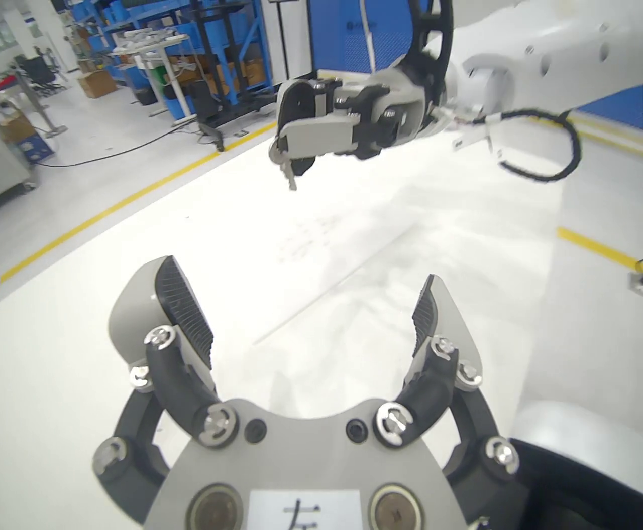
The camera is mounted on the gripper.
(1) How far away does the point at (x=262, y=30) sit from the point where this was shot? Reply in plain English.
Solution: The camera is 252.6 centimeters from the point at (x=262, y=30).
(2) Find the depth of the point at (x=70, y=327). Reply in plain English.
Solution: Maybe 28.5 centimeters.
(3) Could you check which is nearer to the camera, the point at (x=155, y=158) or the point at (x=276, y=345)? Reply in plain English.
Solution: The point at (x=276, y=345) is nearer the lens.
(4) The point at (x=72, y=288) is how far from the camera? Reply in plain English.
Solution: The point at (x=72, y=288) sits about 32.2 centimeters away.
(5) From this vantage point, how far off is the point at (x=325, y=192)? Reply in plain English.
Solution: 42.4 centimeters, roughly.
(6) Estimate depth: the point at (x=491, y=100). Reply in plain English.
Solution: The camera is 23.0 centimeters from the point at (x=491, y=100).
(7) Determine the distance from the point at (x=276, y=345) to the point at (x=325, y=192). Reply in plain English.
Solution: 27.7 centimeters
